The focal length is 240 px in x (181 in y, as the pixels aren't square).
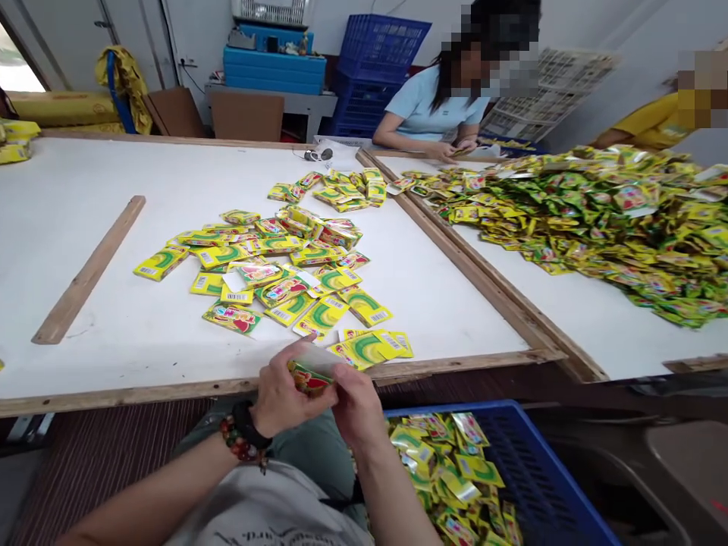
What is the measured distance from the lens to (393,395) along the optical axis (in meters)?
1.080

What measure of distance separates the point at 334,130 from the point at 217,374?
2.880 meters

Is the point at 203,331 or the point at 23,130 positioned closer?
the point at 203,331

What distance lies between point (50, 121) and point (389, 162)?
1896 millimetres

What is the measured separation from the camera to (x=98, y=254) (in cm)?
32.7

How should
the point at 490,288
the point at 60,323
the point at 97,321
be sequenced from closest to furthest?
the point at 60,323
the point at 97,321
the point at 490,288

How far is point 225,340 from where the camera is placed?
0.341 meters

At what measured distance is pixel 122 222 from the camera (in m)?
0.389

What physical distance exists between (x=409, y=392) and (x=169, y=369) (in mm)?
1073

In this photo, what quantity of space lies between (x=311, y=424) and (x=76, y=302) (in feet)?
1.723

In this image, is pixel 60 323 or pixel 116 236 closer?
pixel 60 323

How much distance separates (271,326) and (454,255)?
0.531 metres

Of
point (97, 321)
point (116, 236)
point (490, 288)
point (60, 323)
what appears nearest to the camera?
point (60, 323)

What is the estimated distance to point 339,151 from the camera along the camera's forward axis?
3.439 feet

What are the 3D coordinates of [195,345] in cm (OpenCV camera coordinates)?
(-26.4, 15.8, 31.6)

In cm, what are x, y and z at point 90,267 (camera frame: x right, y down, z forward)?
(-50.5, -1.3, 30.4)

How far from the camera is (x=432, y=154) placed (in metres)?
1.192

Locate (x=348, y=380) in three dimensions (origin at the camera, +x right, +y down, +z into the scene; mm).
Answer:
(-19, 151, 262)

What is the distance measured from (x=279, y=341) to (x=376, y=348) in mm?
155

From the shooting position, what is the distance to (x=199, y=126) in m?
1.783

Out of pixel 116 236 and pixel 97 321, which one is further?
pixel 116 236

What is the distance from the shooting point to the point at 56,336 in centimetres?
22.3

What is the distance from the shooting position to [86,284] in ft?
0.930
